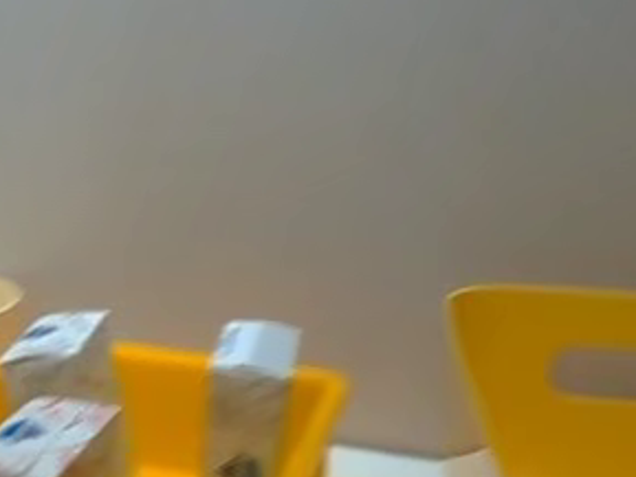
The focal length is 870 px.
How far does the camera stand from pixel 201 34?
0.487m

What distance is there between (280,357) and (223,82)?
18.2 centimetres

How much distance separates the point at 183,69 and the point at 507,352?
0.772 ft

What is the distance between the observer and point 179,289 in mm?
524

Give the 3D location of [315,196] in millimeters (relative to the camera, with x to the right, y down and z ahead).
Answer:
(-2, -22, 495)

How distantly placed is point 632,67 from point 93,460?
32.3cm

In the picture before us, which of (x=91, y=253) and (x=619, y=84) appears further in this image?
(x=91, y=253)

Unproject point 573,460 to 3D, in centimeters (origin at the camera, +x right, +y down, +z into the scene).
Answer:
(13.8, 12.1, 47.0)

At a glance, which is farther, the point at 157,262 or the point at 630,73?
the point at 157,262

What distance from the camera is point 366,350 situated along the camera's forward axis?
509 mm

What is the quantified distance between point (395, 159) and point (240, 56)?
0.101 m

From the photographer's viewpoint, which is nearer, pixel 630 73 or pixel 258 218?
pixel 630 73

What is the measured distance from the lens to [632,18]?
1.460 ft

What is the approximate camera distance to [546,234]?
0.474 metres

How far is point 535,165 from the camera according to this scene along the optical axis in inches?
18.43

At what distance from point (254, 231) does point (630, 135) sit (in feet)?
0.673

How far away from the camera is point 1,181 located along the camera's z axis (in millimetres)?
533

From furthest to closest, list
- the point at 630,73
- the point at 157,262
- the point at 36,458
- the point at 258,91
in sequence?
the point at 157,262, the point at 258,91, the point at 630,73, the point at 36,458

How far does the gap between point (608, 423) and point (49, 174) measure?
35.2cm

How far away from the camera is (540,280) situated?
0.480 metres

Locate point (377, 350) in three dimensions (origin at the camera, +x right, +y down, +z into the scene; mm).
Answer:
(34, 66, 508)

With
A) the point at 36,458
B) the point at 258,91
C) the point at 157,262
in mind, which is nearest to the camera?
the point at 36,458

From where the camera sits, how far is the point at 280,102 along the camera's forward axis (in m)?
0.487
